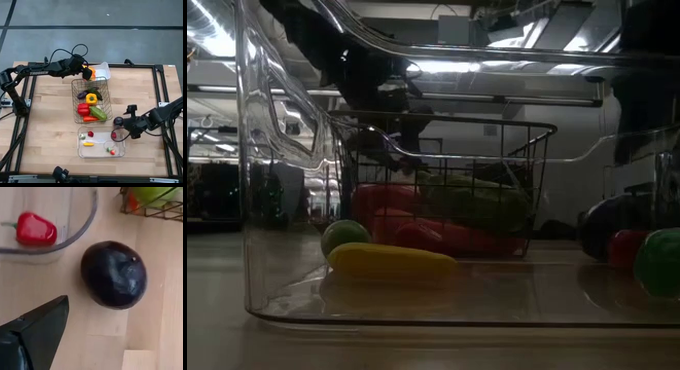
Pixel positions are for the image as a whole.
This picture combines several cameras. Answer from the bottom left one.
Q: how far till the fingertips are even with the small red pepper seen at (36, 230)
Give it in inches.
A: 2.4in
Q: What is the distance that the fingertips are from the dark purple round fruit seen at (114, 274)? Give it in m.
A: 0.039m
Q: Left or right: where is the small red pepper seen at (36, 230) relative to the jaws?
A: left
